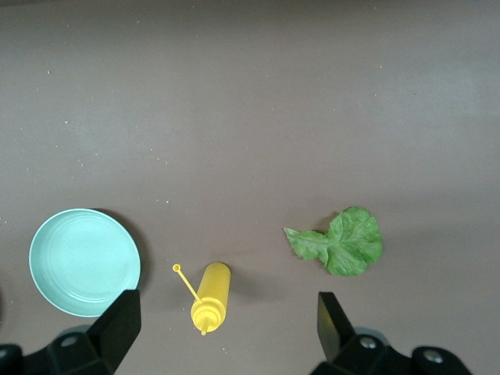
With x increasing to the right across the image, is the x-coordinate of the ruffled green lettuce leaf greater than that of the yellow squeeze bottle @ <212, 295>?
=> yes
Placing cropped thumbnails of the ruffled green lettuce leaf and the yellow squeeze bottle @ <212, 295> side by side in their original left-to-right order, which would be at the left end, the ruffled green lettuce leaf or the yellow squeeze bottle @ <212, 295>?
=> the yellow squeeze bottle
